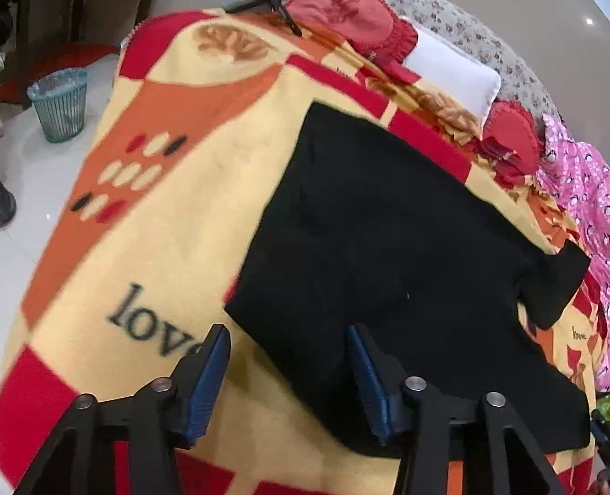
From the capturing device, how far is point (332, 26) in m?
0.613

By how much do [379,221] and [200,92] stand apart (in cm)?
29.1

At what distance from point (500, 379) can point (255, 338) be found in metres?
0.224

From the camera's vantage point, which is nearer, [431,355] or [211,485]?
[211,485]

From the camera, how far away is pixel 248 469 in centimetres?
11.0

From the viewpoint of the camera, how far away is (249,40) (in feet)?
1.327

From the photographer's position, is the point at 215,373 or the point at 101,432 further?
the point at 215,373

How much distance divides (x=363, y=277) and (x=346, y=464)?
0.402ft

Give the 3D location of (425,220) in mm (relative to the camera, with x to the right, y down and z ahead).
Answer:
(108, -25, 237)

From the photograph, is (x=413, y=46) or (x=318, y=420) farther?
(x=413, y=46)

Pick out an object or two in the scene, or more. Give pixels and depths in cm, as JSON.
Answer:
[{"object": "black pants", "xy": [377, 243], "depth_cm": 20.8}]

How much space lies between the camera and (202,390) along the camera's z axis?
8.1 centimetres

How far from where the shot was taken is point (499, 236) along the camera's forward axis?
0.276m

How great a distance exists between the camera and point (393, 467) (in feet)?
0.439

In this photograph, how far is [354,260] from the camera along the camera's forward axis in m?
0.193

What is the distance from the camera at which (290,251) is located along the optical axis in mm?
180

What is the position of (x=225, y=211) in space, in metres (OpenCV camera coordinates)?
(-0.056, -0.026, 0.191)

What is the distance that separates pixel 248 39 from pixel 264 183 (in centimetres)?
38.5
